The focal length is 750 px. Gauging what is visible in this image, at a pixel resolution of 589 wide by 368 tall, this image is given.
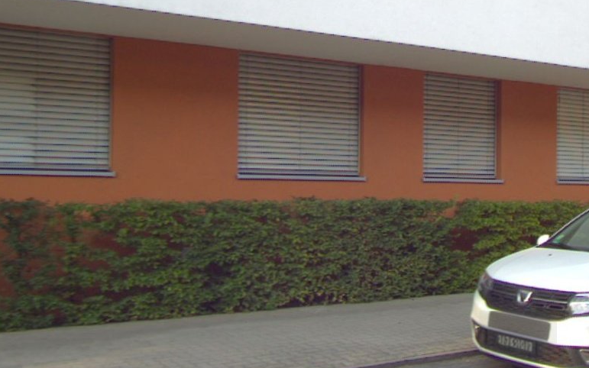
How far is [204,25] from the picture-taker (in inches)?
329

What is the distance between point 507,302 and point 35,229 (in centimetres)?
494

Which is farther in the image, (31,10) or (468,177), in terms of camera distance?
(468,177)

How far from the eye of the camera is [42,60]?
8640mm

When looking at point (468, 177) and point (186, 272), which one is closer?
point (186, 272)

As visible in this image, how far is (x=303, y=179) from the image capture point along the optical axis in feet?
33.1

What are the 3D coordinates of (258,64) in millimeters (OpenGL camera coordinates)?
(-467, 1520, -9951)

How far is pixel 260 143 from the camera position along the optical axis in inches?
391

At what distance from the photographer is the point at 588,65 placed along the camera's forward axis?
10.7 meters

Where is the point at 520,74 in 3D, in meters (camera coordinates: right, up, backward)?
(3.56, 1.66, -11.63)

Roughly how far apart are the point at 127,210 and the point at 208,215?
910mm

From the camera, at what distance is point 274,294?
913 centimetres

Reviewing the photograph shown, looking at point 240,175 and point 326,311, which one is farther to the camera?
point 240,175

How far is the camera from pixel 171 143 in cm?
924

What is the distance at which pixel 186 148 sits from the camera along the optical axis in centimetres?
933

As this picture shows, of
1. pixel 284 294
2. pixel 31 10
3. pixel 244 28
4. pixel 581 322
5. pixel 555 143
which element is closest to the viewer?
pixel 581 322

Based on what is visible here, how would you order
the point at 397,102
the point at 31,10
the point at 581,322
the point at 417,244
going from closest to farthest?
1. the point at 581,322
2. the point at 31,10
3. the point at 417,244
4. the point at 397,102

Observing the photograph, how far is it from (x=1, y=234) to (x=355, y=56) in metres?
4.94

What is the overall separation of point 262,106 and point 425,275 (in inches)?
130

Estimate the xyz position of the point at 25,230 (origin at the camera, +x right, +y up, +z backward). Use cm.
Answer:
(-294, -48, -841)

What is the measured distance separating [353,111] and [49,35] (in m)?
4.14

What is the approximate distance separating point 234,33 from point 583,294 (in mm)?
4921

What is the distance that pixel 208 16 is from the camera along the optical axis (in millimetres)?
7839
